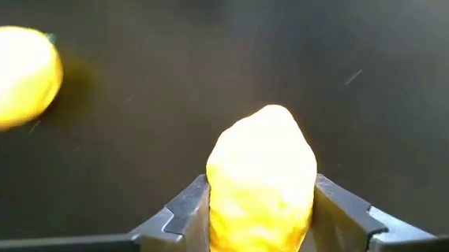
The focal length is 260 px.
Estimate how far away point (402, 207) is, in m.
0.179
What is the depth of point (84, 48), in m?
0.194
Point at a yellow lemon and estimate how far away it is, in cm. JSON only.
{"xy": [24, 70], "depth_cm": 16.1}
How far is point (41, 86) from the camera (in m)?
0.172
